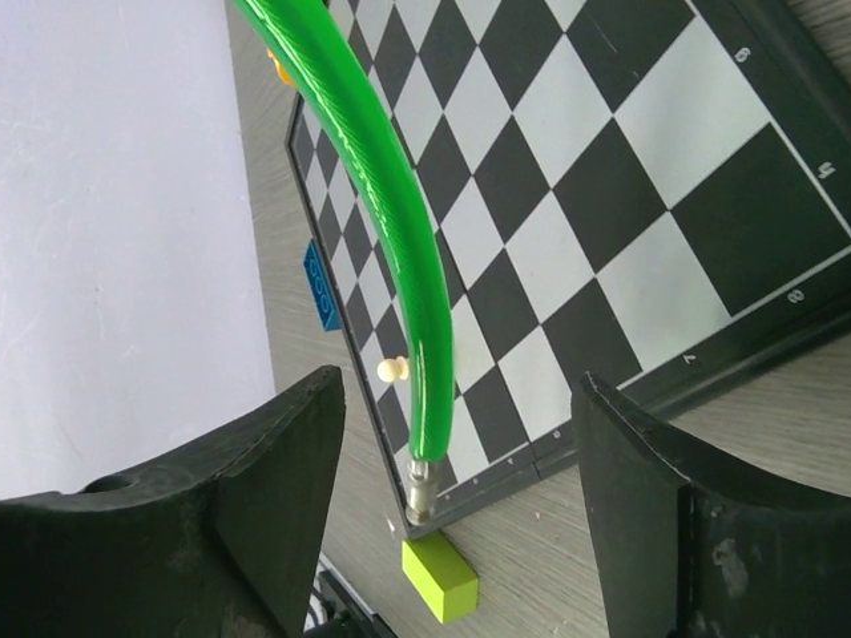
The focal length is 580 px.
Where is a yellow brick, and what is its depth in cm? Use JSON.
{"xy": [439, 572], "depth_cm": 33.0}
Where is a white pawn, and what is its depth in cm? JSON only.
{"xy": [392, 368], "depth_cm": 26.7}
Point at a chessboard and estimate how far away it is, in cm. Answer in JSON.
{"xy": [690, 218], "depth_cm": 15.6}
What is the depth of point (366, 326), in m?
0.364
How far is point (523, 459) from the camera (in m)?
0.239
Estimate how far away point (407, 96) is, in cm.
27.9
